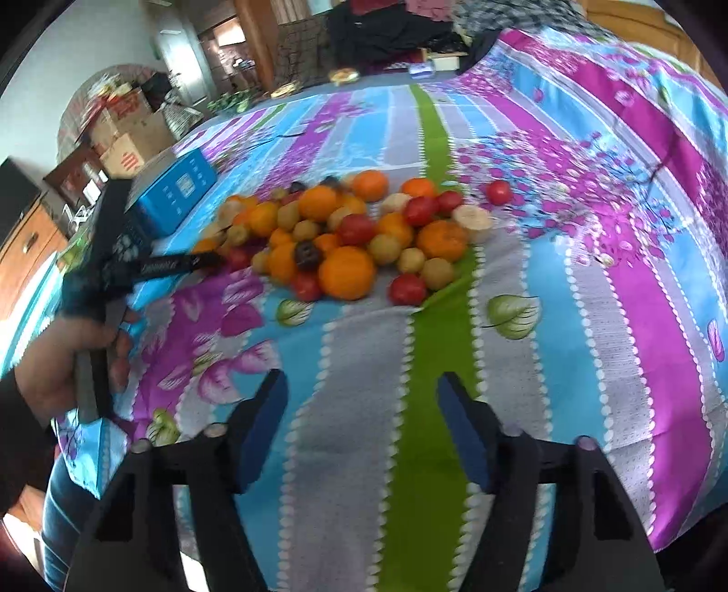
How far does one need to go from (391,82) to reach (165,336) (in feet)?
3.282

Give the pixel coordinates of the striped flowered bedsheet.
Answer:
(614,318)

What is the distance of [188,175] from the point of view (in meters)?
0.381

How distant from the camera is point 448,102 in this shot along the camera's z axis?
50.3 cm

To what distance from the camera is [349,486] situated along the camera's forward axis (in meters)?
0.135

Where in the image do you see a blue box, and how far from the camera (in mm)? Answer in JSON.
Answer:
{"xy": [181, 191], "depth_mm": 370}

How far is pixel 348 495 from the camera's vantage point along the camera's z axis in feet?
0.436

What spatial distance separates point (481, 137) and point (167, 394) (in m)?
0.530

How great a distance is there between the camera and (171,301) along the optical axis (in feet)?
0.813

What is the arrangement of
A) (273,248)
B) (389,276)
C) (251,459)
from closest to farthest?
1. (251,459)
2. (389,276)
3. (273,248)

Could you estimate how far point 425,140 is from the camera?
0.383 m

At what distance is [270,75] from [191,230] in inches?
75.67

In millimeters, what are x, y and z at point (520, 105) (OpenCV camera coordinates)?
(374, -471, 463)

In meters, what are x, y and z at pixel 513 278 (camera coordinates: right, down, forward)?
(0.119, -0.020, 0.200)

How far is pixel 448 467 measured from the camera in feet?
0.427

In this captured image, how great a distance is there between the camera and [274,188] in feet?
1.225

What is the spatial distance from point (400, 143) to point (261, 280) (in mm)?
311

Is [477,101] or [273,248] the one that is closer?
[273,248]

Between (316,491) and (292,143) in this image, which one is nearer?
(316,491)
